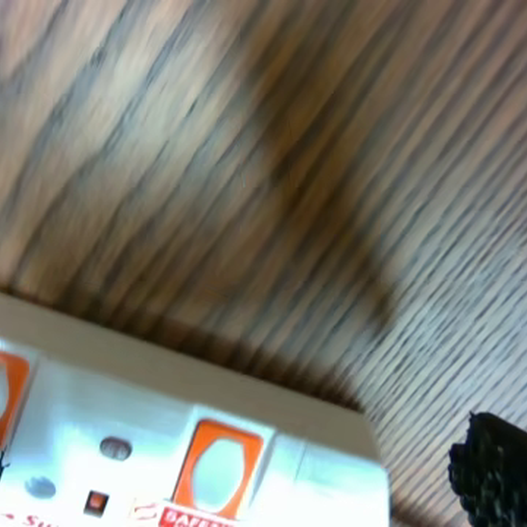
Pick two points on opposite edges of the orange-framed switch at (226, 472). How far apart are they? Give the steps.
Actual size ≈ 1.5 cm
Edges: (186, 458), (249, 481)
Apparent size = √((249 - 186)² + (481 - 458)²) = 67 px
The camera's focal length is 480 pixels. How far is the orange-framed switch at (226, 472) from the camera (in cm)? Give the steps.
Distance = focal length · actual size / apparent size = 480 · 1.5 / 67 = 10.7 cm
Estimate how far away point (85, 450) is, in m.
0.104
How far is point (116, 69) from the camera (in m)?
0.100
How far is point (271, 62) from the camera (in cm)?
9.8
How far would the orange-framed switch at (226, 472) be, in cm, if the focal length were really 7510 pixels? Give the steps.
Distance = focal length · actual size / apparent size = 7510 · 1.5 / 67 = 168.1 cm
